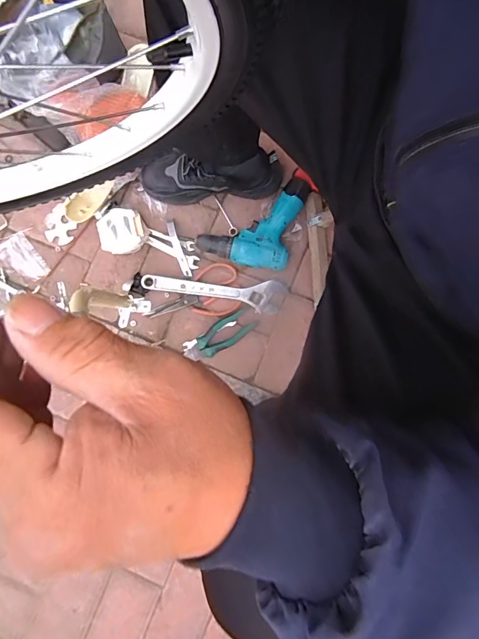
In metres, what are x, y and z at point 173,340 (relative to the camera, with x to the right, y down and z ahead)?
(-0.131, 0.035, 0.843)

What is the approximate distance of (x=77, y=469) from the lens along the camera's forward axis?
5.19 inches

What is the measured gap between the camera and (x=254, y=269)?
2.773ft

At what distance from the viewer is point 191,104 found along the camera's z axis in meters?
0.325

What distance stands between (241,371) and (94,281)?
13.77 inches

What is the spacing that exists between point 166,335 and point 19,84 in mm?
502

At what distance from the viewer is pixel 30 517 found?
0.127 metres

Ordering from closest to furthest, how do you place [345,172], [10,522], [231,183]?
1. [10,522]
2. [345,172]
3. [231,183]

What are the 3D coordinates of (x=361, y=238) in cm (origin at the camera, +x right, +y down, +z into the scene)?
(12.9, -8.7, 42.9)

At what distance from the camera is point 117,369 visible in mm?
150

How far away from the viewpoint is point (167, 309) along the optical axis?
2.782 ft

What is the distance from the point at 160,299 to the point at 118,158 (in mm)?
463

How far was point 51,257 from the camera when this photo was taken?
0.863 meters

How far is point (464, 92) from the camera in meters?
0.210

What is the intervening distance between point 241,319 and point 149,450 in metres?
0.700

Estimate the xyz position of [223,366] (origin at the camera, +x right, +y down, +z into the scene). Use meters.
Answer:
(-0.032, 0.089, 0.851)

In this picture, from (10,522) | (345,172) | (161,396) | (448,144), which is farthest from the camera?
(345,172)

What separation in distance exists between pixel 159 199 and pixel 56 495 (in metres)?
0.783

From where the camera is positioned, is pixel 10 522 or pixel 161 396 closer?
pixel 10 522

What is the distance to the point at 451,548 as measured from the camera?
0.637 ft

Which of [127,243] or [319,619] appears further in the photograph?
[127,243]

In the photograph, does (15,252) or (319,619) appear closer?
(319,619)

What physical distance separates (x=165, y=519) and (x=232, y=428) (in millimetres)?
37
